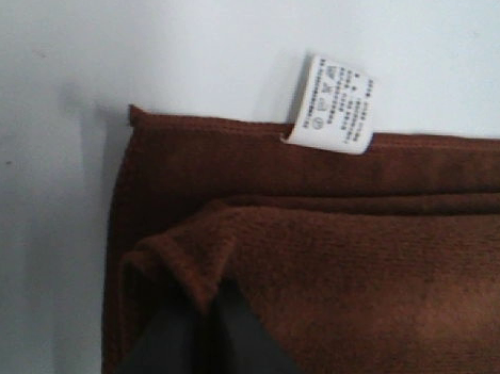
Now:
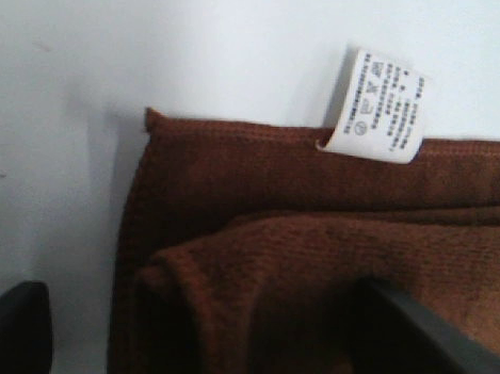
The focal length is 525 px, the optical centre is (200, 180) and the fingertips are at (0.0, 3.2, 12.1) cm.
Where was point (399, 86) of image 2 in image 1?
[350, 87]
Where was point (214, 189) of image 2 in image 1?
[192, 175]
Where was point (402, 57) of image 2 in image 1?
[356, 59]
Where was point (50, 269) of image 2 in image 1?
[50, 248]
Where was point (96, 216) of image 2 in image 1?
[89, 199]
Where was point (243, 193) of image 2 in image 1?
[217, 179]
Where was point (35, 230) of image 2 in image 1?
[36, 215]
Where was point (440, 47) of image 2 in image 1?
[391, 51]
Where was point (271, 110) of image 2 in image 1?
[240, 105]
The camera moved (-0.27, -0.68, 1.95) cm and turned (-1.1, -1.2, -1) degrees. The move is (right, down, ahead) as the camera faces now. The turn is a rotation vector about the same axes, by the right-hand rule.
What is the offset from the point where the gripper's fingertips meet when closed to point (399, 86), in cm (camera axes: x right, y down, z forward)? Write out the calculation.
Match in image 1: (350, 87)
Lens distortion: small
Without the rotation = (350, 87) rotated by (1.1, 1.2, 1) degrees = (364, 79)
Disparity in x = 364 − 399 = -35 px
Pixels from centre = 364 − 200 = 164 px
Depth = (focal length × move right − pixels from centre × move ahead) / disparity = (525 × (-0.27) − 164 × 1.95) / (-35) = (-141.75 − 319.8) / (-35) = -461.55 / (-35) = 13.2 cm
Right of the camera = (x − centre x) × depth / focal length = (399 − 200) × 13.2 / 525 = 5.0 cm
Down from the camera = (y − centre y) × depth / focal length = (86 − 180) × 13.2 / 525 = -2.4 cm
From the fingertips = (right, down, depth) − fingertips = (5.0, -2.4, 13.2) − (0.0, 3.2, 12.1) = (5.0, -5.6, 1.1) cm
Between the fingers? no
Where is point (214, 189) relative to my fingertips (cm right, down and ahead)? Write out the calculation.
Match in image 1: (192, 175)
Lens distortion: small
Without the rotation = (192, 175) rotated by (1.1, 1.2, 1) degrees = (203, 165)
Disparity in y = 165 − 189 = -24 px
Pixels from centre = 165 − 180 = -15 px
Depth = (focal length × move down − pixels from centre × move ahead) / disparity = (525 × (-0.68) − (-15) × 1.95) / (-24) = (-357 − (-29.25)) / (-24) = -327.75 / (-24) = 13.7 cm
Right of the camera = (x − centre x) × depth / focal length = (214 − 200) × 13.7 / 525 = 0.4 cm
Down from the camera = (y − centre y) × depth / focal length = (189 − 180) × 13.7 / 525 = 0.2 cm
From the fingertips = (right, down, depth) − fingertips = (0.4, 0.2, 13.7) − (0.0, 3.2, 12.1) = (0.4, -3.0, 1.6) cm
Between the fingers? no
